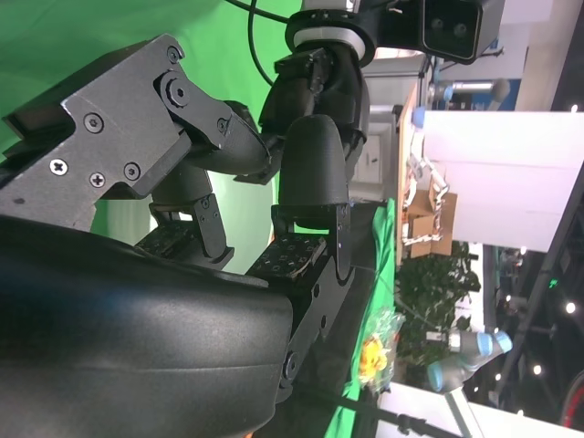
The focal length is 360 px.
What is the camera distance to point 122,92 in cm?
9.7

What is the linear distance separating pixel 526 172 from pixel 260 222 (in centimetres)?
232.3

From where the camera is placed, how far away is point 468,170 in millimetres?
2418

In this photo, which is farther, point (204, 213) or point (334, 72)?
point (334, 72)

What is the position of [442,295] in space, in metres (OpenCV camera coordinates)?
(1.773, 0.944, 4.323)

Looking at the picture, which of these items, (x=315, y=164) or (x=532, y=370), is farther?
(x=532, y=370)

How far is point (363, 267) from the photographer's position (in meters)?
1.233

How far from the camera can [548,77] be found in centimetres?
407.6

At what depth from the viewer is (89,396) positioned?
0.063m

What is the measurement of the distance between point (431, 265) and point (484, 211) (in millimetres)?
1884

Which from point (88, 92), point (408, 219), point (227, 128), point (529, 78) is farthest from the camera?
point (529, 78)

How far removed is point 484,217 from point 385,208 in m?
1.568

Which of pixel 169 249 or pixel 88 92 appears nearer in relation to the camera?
pixel 88 92

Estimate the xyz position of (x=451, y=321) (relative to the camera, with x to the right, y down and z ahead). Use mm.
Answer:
(1864, 1255, 4267)

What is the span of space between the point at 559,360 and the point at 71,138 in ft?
18.466

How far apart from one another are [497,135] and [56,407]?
102.23 inches

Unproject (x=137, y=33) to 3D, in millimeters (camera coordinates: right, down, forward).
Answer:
(-156, -180, 341)

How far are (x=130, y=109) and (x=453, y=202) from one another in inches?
102.17

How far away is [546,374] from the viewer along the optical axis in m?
4.432

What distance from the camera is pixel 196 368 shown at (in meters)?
0.077

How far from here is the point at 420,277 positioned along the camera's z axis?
14.291ft

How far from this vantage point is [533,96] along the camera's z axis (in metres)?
4.221

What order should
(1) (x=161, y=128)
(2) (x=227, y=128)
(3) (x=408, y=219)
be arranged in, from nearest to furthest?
(1) (x=161, y=128), (2) (x=227, y=128), (3) (x=408, y=219)
